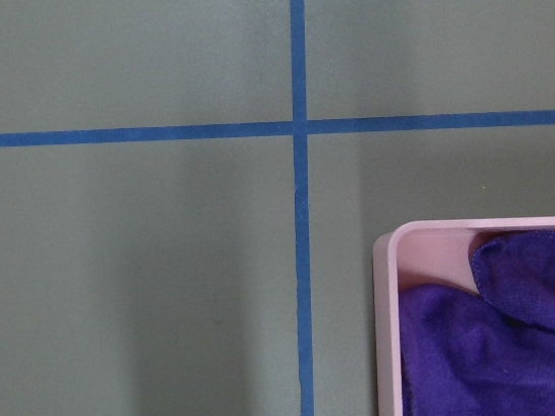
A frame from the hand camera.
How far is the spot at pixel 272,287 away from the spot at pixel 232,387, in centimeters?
Approximately 7.8 cm.

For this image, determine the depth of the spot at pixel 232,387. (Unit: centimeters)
Approximately 33.5 cm.

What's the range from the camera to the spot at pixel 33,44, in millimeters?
Approximately 347 mm.

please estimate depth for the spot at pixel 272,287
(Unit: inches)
Approximately 13.2 in.

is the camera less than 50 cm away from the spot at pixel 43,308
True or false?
True.

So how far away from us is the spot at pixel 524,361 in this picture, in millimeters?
Approximately 282 mm.

